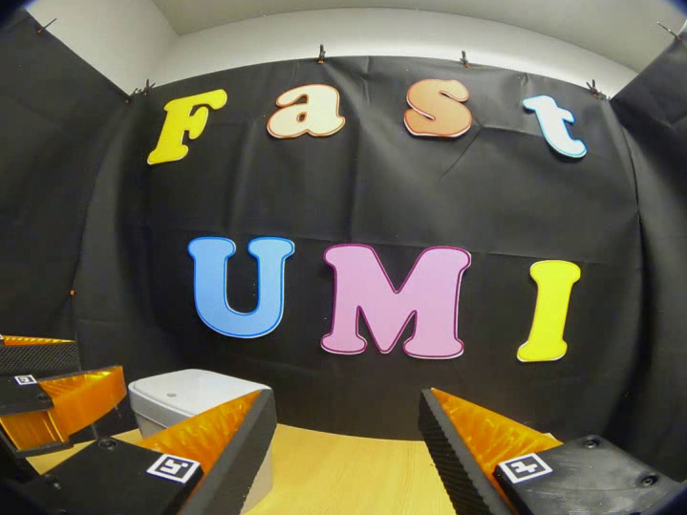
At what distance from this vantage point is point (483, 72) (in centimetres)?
72.0

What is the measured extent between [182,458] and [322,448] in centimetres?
79.6

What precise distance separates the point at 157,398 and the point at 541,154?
1.063 metres

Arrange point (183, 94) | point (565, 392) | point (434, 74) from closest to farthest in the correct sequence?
point (565, 392)
point (434, 74)
point (183, 94)

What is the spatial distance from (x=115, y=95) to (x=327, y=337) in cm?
133.4

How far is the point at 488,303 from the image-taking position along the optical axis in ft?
2.172

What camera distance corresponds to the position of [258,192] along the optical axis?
0.781 m

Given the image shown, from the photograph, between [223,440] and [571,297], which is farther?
[571,297]

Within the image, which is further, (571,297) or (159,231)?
(159,231)

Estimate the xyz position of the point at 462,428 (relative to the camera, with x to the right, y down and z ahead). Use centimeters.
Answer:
(4.7, 7.5, 9.4)

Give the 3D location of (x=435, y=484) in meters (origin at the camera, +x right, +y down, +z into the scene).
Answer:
(0.216, 0.595, 0.487)

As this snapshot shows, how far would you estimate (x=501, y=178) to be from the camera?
0.682 m

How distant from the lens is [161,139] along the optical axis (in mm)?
833

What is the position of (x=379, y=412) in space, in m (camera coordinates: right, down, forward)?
(0.100, 0.476, 0.721)

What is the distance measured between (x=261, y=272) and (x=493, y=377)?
0.683 meters

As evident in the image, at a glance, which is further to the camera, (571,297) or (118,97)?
(118,97)

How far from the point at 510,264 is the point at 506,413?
475 mm

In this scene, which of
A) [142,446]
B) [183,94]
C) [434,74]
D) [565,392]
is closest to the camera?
[142,446]

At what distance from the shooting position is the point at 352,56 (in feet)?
2.602

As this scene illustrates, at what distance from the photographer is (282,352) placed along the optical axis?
0.757 meters

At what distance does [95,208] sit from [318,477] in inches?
43.75

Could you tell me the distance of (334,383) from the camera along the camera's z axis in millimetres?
737

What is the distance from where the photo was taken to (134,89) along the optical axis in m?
0.909
